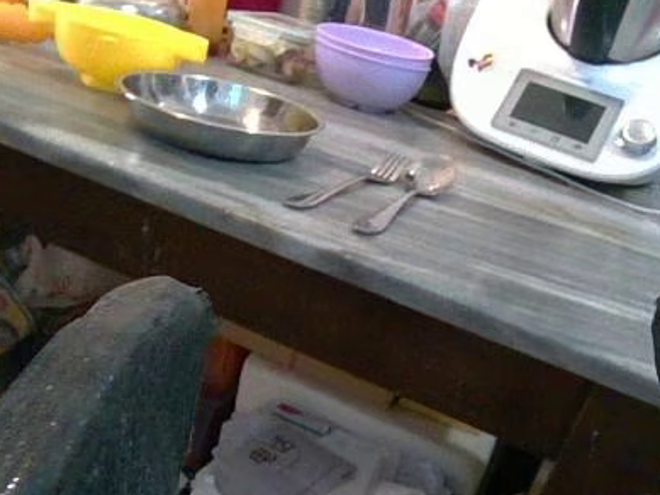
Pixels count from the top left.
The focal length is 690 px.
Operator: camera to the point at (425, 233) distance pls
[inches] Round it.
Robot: Approximately 19 in
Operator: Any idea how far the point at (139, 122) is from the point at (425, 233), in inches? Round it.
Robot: Approximately 9 in
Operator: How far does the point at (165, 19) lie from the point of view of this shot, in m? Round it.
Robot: Approximately 0.80 m
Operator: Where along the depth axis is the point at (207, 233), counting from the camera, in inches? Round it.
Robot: Approximately 18 in
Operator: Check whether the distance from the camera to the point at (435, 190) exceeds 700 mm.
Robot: No
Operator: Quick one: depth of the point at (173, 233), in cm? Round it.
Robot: Approximately 48 cm
